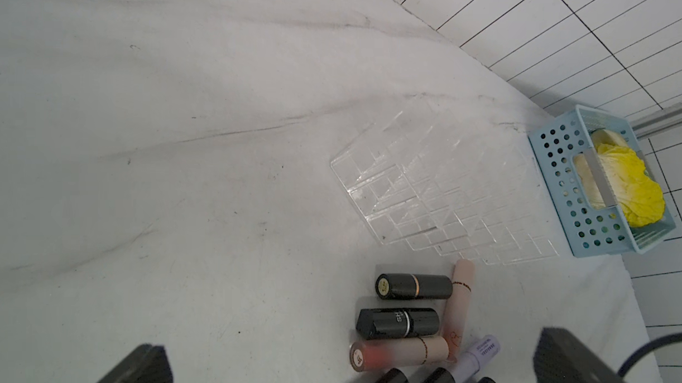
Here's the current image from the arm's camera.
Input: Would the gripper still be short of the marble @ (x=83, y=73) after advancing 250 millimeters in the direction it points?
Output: no
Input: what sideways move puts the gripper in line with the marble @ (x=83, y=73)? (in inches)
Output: 6.0 inches left, approximately.
